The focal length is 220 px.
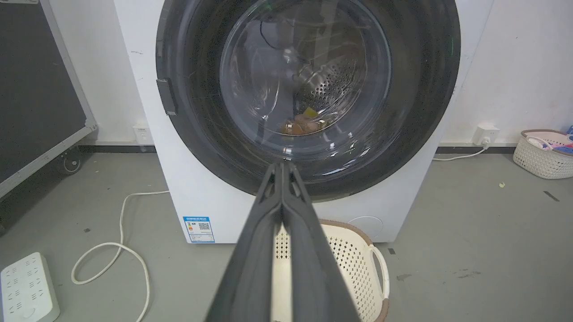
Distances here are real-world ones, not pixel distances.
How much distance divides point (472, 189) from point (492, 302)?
51.5cm

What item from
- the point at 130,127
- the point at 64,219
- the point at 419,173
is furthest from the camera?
the point at 130,127

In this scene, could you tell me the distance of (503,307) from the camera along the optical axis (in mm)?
509

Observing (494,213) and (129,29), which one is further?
(494,213)

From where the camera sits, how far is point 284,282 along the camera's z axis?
542mm

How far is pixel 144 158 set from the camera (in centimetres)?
108.5

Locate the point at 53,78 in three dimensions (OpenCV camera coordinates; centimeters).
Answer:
(-92.5, -31.3, 81.4)

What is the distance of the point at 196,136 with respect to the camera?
41.6 cm

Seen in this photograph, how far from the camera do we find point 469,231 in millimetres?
713

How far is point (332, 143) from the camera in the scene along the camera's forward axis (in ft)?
1.579

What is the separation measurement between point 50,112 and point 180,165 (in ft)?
2.591

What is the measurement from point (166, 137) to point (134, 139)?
825 millimetres

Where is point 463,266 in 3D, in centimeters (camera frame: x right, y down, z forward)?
(52.1, 32.3, 60.9)

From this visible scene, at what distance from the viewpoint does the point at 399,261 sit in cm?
62.8

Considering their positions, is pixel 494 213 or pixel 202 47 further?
pixel 494 213

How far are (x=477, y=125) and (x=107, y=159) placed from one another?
188.1 centimetres

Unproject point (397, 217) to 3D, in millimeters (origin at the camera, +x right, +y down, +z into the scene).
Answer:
(305, 166, 586)

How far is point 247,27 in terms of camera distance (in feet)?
1.207

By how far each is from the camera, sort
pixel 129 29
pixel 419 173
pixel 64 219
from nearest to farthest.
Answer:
pixel 129 29 < pixel 419 173 < pixel 64 219

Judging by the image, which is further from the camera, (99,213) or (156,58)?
(99,213)

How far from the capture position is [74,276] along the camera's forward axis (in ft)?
1.891

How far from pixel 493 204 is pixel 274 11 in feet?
3.435

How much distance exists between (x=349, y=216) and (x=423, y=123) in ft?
0.994
